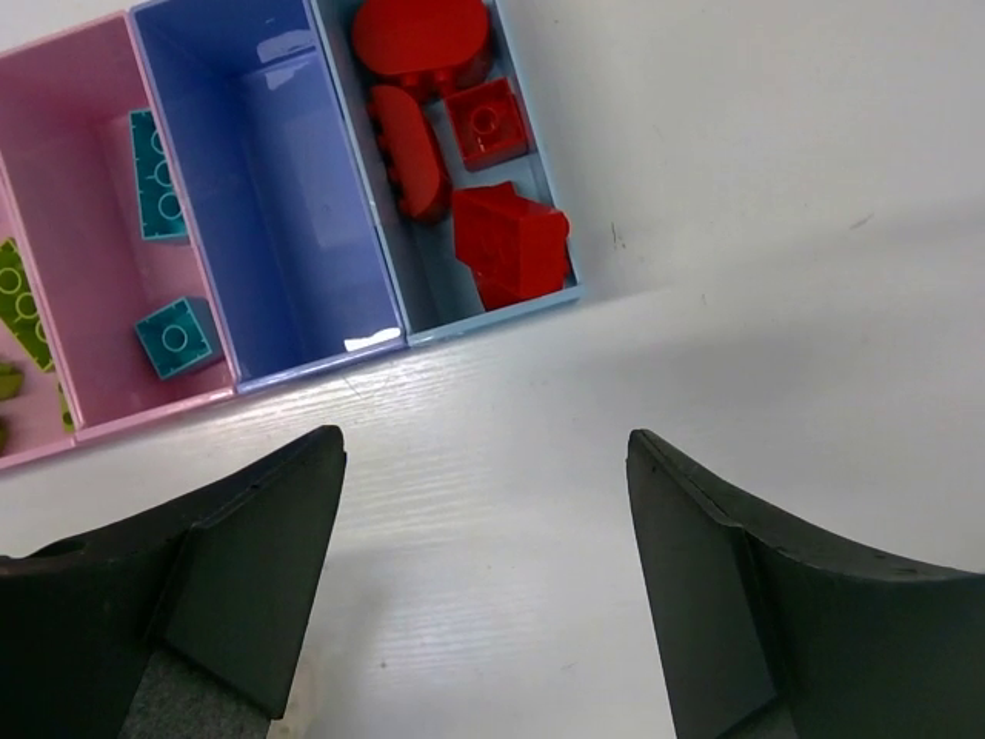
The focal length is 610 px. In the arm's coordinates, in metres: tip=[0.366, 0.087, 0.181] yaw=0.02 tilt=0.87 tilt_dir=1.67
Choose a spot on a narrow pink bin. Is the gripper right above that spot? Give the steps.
Narrow pink bin: pixel (70, 85)
Spot straight below the gripper: (527, 399)
Offset right in the image ≈ -0.213 m
Offset up in the image ≈ 0.149 m
Image right, in the arm's axes = (cos(yaw), sin(yaw)) = (cos(0.02), sin(0.02)) = (1.000, 0.020)
Image up, in the arm's axes = (-sin(yaw), cos(yaw)) = (-0.020, 1.000)
Move = offset right × image right + offset up × image up = -0.213 × (1.000, 0.020) + 0.149 × (-0.020, 1.000) = (-0.216, 0.145) m
Goal = tip + move = (0.366, 0.087) + (-0.216, 0.145) = (0.150, 0.232) m
Distance to move = √((-0.216)² + 0.145²) = 0.260 m
Lined up (within 0.02 m)? 0.260 ≥ 0.02, so no
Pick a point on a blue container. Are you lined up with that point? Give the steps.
Blue container: pixel (254, 130)
Spot straight below the gripper: (527, 399)
Offset right in the image ≈ -0.143 m
Offset up in the image ≈ 0.141 m
Image right, in the arm's axes = (cos(yaw), sin(yaw)) = (cos(0.02), sin(0.02)) = (1.000, 0.020)
Image up, in the arm's axes = (-sin(yaw), cos(yaw)) = (-0.020, 1.000)
Move = offset right × image right + offset up × image up = -0.143 × (1.000, 0.020) + 0.141 × (-0.020, 1.000) = (-0.146, 0.138) m
Goal = tip + move = (0.366, 0.087) + (-0.146, 0.138) = (0.220, 0.225) m
Distance to move = √((-0.146)² + 0.138²) = 0.201 m
Lined up (within 0.02 m)? 0.201 ≥ 0.02, so no
